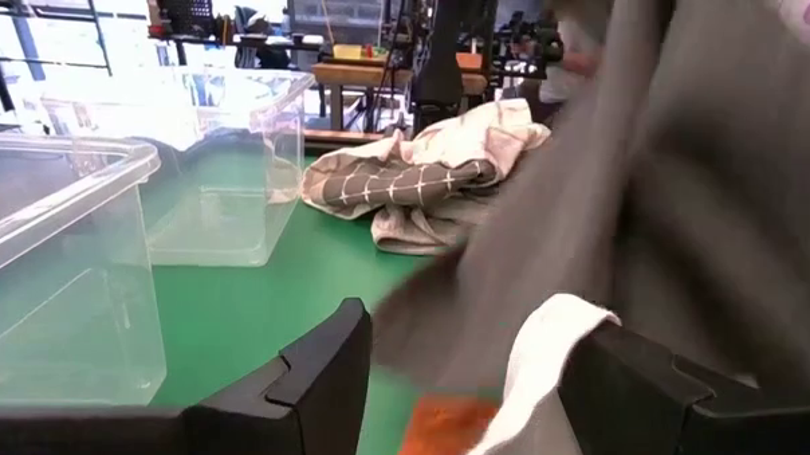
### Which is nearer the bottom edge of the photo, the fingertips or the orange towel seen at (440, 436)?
the orange towel seen at (440, 436)

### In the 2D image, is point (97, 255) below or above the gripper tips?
above

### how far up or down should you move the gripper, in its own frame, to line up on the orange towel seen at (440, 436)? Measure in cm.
down by 13.7 centimetres

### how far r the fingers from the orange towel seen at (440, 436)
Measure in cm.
17.3 centimetres

